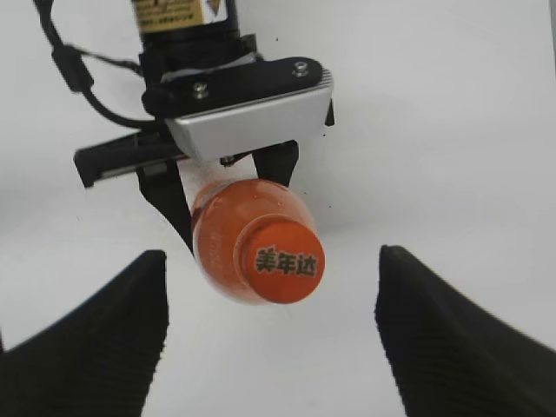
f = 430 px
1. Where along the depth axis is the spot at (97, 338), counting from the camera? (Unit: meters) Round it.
0.08
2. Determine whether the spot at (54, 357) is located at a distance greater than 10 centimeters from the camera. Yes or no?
no
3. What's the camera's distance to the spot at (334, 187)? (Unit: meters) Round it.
0.40
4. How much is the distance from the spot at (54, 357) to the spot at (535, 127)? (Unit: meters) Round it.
0.49
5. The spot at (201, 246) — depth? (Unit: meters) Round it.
0.19
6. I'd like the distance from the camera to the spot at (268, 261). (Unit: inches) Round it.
6
